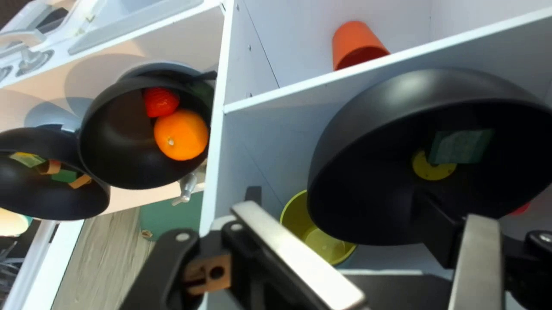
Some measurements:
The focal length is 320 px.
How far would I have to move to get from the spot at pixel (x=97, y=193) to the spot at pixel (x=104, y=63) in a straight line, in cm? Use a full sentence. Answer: As the crow flies, the spot at pixel (x=97, y=193) to the spot at pixel (x=104, y=63) is 20.0 centimeters.
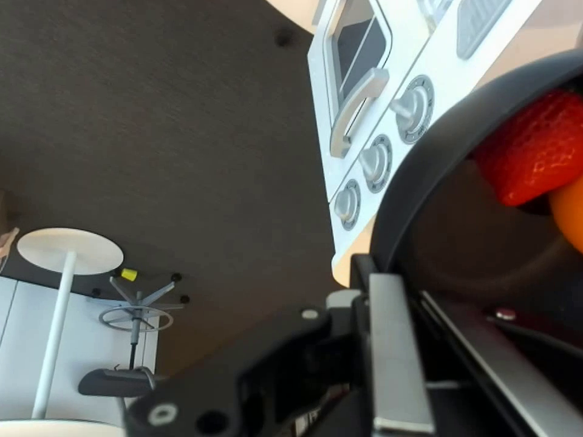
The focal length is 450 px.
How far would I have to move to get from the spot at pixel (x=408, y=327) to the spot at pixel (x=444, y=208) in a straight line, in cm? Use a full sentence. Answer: As the crow flies, the spot at pixel (x=408, y=327) to the spot at pixel (x=444, y=208) is 11.2 centimeters.
